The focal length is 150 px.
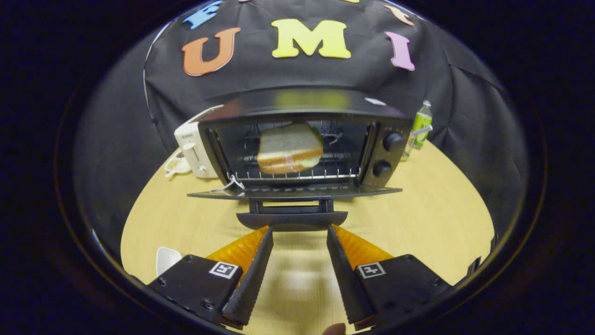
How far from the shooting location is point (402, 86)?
0.535 metres

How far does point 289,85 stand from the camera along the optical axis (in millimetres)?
555

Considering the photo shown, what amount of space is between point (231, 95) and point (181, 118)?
12.16 inches

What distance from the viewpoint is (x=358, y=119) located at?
18.1 centimetres

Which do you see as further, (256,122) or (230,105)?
(230,105)

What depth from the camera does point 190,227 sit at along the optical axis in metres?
0.228

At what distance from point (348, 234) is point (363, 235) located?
137 mm

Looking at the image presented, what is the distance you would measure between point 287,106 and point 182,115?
694 mm

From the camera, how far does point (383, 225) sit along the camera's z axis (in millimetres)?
227

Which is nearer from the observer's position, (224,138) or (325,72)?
(224,138)

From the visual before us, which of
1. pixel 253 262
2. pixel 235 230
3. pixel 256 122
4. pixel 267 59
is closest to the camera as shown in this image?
pixel 253 262

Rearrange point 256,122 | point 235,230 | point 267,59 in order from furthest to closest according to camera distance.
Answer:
point 267,59 → point 235,230 → point 256,122

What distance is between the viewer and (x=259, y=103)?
0.762ft

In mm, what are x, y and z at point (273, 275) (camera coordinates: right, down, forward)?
(-38, 184, 168)

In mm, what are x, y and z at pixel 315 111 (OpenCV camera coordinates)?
(23, -82, 179)

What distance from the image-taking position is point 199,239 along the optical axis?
0.208 m

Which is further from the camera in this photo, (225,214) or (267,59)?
(267,59)

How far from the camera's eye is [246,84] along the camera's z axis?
0.534 metres

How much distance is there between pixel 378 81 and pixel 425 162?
19.19 inches

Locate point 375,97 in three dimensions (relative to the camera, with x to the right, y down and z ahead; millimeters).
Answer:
(376, -397, 591)

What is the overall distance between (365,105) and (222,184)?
14.08 inches

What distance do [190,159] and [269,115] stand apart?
10.19 inches

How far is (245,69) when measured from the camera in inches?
19.26
